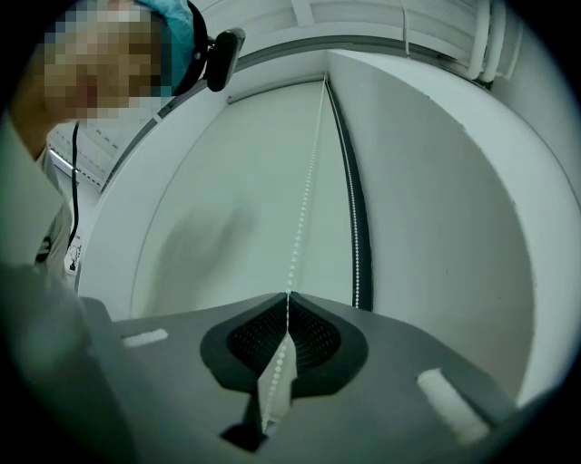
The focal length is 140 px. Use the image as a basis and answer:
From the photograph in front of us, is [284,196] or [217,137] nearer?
[284,196]

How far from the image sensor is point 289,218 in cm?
28.3

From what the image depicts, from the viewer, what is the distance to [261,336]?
0.240ft

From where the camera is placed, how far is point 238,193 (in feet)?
1.118

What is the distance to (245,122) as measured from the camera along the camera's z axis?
1.638 ft

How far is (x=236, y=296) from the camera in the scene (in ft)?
0.810

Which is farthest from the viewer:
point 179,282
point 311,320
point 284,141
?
point 284,141

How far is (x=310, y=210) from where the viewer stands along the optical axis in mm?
281

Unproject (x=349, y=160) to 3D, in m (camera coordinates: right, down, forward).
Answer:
(0.142, -0.172, 0.310)

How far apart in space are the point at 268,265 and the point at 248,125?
1.867 ft

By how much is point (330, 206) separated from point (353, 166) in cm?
12.9

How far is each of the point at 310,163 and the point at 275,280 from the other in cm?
28.5

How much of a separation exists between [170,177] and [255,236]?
53.9 cm

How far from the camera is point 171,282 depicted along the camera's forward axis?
292 millimetres

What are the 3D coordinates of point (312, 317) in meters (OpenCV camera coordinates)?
(0.012, 0.054, 0.075)

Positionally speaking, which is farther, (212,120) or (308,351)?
(212,120)

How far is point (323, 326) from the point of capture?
67 millimetres

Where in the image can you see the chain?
(304, 209)
